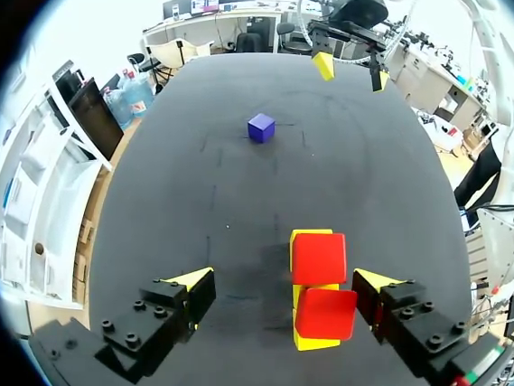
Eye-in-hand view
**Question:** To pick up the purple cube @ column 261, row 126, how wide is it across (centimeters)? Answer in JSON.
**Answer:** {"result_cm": 4.2}

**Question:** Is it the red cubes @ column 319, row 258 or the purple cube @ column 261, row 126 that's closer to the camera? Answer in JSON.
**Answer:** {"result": "red cubes"}

